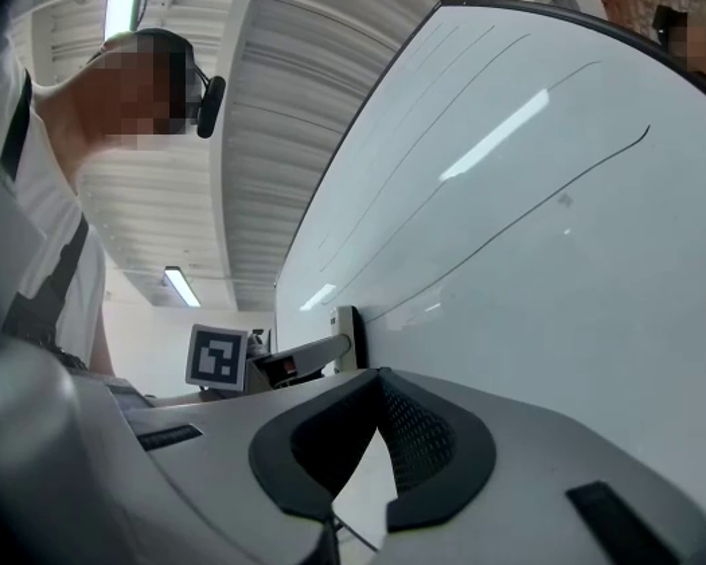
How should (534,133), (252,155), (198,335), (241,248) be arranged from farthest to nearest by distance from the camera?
(241,248), (252,155), (198,335), (534,133)

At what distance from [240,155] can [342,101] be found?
110.2 centimetres

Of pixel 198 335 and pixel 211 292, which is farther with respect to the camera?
pixel 211 292

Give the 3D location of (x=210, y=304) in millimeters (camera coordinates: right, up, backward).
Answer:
(-2902, -488, -3773)

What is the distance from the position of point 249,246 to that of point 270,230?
0.436 m

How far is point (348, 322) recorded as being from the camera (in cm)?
27.9

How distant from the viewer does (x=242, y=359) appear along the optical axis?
0.196 metres

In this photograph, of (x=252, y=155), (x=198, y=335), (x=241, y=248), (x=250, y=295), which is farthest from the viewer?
(x=250, y=295)

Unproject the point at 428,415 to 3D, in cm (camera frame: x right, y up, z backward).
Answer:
(2.8, -5.2, -6.9)

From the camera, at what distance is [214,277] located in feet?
10.287

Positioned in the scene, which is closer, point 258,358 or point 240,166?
point 258,358

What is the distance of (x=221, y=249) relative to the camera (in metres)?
2.604

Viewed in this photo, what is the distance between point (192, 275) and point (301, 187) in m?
2.391

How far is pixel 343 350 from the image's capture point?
0.856 feet

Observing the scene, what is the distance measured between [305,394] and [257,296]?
14.060 ft

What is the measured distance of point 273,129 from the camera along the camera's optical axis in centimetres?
152.8

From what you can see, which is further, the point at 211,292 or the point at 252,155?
the point at 211,292

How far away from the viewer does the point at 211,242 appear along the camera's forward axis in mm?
2496

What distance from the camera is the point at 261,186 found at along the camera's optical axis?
2032 millimetres

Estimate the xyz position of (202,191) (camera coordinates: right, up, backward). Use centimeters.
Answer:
(-167.6, 94.3, -185.5)

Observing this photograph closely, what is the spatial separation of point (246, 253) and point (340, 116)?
7.412 feet

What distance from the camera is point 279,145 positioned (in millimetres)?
1682

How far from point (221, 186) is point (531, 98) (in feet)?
7.748
